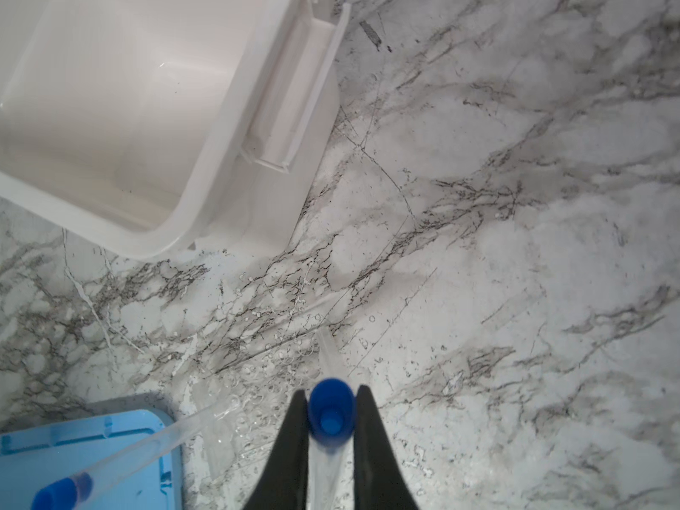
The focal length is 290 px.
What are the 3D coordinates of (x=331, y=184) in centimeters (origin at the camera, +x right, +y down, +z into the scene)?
(-1.0, -7.2, 30.4)

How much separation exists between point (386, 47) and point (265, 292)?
289mm

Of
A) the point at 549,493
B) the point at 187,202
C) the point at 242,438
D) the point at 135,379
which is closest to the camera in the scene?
the point at 187,202

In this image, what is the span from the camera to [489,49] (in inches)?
11.61

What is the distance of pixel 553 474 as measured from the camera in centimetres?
23.3

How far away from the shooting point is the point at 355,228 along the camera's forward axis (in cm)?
29.1

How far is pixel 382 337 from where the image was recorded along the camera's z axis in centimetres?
27.0

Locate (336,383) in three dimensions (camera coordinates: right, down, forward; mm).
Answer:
(-1, 37, 89)

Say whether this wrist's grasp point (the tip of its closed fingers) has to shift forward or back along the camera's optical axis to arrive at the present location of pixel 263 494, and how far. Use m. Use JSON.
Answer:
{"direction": "back", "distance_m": 0.037}

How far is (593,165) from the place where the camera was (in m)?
0.26

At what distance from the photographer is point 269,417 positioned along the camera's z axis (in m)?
0.28

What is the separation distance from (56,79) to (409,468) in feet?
1.63

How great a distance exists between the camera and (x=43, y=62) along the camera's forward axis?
268mm

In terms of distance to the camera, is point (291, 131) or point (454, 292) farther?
point (454, 292)

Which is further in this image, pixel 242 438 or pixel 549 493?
pixel 242 438

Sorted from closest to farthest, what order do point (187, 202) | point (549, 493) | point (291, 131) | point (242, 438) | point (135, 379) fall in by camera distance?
point (187, 202), point (291, 131), point (549, 493), point (242, 438), point (135, 379)

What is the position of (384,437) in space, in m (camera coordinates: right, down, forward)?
(0.011, 0.043, 0.074)

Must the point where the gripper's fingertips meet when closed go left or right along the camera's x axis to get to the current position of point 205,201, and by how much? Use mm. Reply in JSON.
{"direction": "left", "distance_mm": 56}

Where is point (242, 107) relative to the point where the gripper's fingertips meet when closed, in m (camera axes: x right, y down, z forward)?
(-0.041, -0.113, 0.036)

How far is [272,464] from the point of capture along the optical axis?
0.07 m

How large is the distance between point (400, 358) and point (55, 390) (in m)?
0.41

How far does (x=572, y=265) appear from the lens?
25.2 cm

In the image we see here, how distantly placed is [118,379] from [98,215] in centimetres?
26.3

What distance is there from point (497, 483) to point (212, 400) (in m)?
0.26

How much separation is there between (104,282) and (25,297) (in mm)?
132

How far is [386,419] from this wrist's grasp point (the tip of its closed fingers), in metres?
0.19

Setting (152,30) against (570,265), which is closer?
(570,265)
